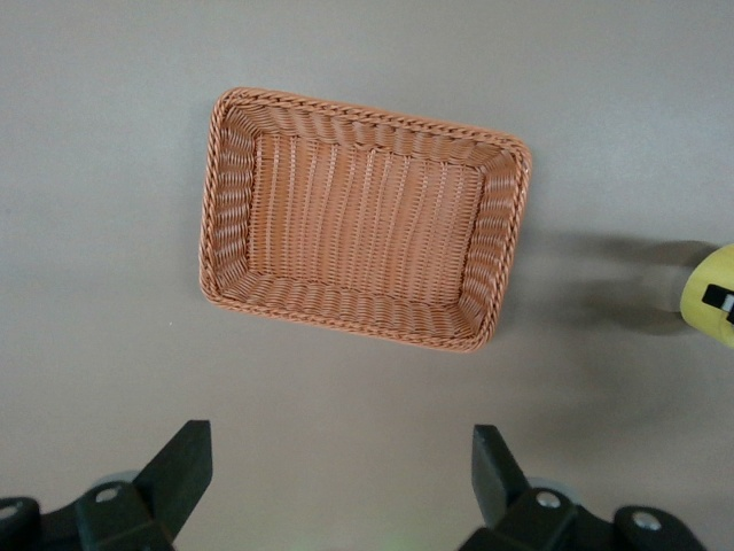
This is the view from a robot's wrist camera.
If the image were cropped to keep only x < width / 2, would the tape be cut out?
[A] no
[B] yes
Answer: [B] yes
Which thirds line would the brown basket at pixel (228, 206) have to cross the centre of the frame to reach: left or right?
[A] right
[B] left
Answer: [A] right
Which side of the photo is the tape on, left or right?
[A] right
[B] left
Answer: [A] right
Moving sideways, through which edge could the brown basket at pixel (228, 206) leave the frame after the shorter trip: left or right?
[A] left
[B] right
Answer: [A] left
